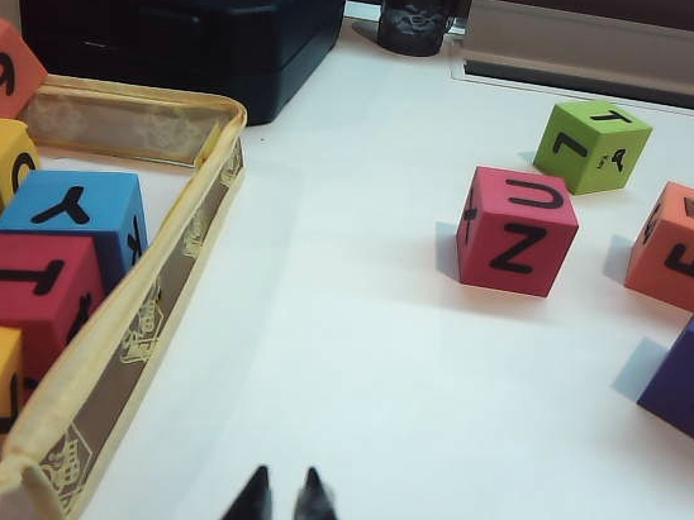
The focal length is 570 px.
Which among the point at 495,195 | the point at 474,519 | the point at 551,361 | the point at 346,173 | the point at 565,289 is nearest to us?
the point at 474,519

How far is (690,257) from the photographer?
0.318 m

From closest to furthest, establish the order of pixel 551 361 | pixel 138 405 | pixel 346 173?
pixel 138 405
pixel 551 361
pixel 346 173

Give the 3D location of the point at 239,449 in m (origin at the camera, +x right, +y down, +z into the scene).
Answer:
(-0.043, 0.076, 0.230)

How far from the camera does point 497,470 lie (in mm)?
238

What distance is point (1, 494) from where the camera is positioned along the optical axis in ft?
0.508

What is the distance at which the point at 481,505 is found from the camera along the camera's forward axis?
225 mm

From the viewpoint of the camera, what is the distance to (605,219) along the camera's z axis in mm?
405

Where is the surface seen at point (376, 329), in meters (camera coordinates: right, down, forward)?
(0.015, 0.036, 0.293)

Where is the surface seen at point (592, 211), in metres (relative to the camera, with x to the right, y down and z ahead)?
(0.175, -0.034, 0.413)

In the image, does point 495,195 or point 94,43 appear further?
point 94,43

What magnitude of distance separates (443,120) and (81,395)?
399 mm

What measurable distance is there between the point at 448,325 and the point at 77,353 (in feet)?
0.591

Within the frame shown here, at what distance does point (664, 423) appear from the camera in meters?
0.268

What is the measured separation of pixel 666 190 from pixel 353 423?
23.8 centimetres

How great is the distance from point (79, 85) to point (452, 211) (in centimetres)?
26.0

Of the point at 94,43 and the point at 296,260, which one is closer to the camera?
the point at 296,260

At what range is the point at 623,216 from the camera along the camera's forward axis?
41.2 cm

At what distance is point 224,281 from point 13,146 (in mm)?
128

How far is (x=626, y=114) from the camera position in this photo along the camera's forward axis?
42.9 centimetres

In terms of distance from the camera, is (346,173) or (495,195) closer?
(495,195)

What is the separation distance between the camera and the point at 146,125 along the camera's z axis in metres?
0.377

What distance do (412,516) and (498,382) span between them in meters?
0.084
